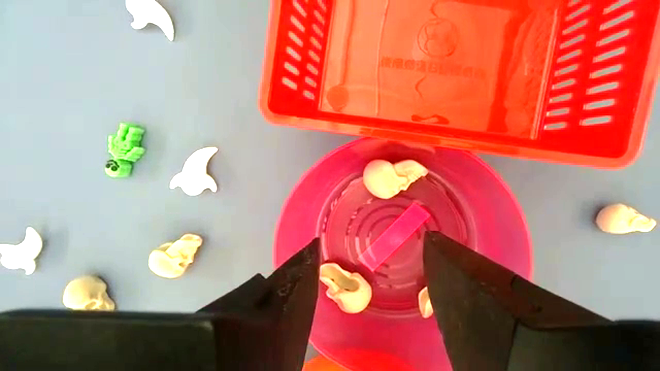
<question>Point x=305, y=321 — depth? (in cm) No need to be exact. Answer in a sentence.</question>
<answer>From the viewpoint of this photo, point x=305, y=321 is 8 centimeters away.</answer>
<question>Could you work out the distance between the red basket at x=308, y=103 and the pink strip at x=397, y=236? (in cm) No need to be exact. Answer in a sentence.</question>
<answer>Between the red basket at x=308, y=103 and the pink strip at x=397, y=236, the distance is 9 centimeters.</answer>
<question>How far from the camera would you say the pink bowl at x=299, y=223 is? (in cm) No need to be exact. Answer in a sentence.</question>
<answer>Judging by eye, the pink bowl at x=299, y=223 is 18 centimeters from the camera.</answer>
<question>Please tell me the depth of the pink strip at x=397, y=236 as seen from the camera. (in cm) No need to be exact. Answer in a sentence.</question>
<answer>Along the camera's viewing axis, the pink strip at x=397, y=236 is 20 centimeters out.</answer>
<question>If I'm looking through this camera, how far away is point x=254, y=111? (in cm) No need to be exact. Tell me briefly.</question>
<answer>The depth at point x=254, y=111 is 20 centimeters.</answer>
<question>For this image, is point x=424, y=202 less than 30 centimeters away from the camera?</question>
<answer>Yep.</answer>
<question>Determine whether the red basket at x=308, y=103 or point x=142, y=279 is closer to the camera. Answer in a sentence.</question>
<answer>For the red basket at x=308, y=103 versus point x=142, y=279, closer to the camera is the red basket at x=308, y=103.</answer>
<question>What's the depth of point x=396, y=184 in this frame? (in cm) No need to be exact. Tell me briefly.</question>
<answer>The camera sees point x=396, y=184 at a depth of 17 centimeters.</answer>
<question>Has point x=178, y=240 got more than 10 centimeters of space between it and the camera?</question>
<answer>Yep.</answer>
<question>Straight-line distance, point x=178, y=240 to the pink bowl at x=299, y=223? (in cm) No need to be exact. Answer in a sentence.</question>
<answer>Between point x=178, y=240 and the pink bowl at x=299, y=223, the distance is 8 centimeters.</answer>
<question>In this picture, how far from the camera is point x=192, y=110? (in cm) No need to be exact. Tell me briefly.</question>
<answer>Point x=192, y=110 sits 21 centimeters from the camera.</answer>
